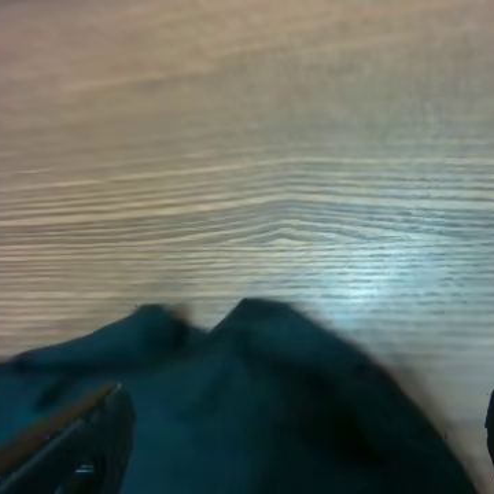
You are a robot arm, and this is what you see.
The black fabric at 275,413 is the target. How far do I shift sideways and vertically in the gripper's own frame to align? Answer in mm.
left 15mm; down 78mm

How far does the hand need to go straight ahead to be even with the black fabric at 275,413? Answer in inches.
approximately 3.0in

